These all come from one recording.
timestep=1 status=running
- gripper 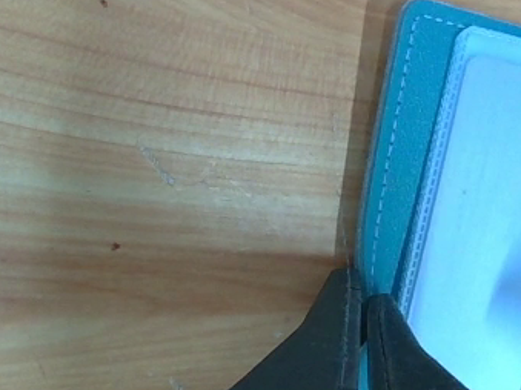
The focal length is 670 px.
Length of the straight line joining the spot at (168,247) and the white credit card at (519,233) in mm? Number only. 83
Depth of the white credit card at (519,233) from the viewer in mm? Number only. 155
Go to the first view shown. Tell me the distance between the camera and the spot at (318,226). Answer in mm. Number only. 147
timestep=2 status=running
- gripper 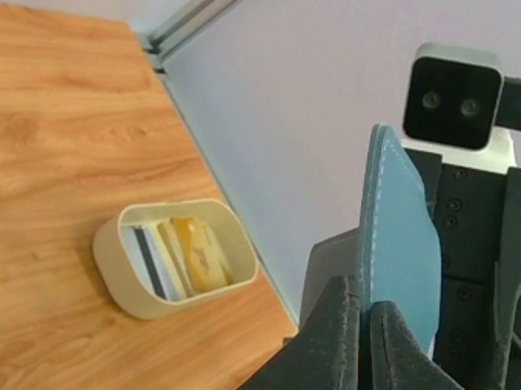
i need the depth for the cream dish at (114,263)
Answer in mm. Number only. 616
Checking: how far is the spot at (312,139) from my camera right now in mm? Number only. 879
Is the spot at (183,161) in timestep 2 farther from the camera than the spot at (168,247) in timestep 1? Yep
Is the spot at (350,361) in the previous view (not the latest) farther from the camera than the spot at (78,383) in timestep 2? Nope
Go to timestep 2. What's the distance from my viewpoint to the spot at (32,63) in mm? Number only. 707
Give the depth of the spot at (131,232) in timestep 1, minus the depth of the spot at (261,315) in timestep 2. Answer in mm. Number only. -651
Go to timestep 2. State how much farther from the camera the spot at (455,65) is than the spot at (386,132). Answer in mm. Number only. 139
